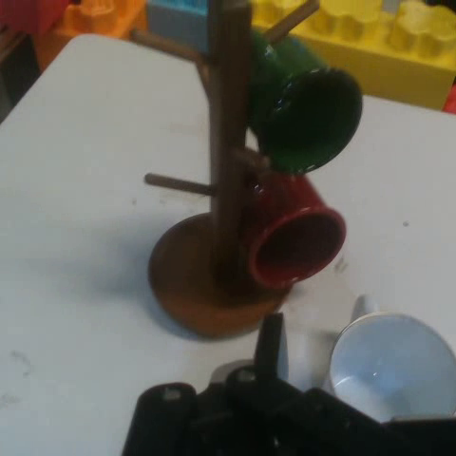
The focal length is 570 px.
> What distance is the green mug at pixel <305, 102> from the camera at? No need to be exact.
approximately 44 centimeters
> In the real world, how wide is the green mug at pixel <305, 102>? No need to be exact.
approximately 9 centimeters
